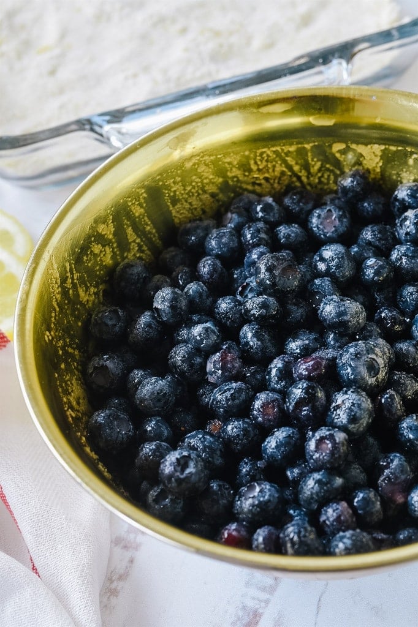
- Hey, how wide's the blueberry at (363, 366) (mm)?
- Around 17 mm.
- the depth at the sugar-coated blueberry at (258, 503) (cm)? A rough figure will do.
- Around 27 cm.
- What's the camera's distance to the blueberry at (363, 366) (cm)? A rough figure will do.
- Around 28 cm.
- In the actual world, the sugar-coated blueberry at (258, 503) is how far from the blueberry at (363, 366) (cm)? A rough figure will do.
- Around 5 cm.
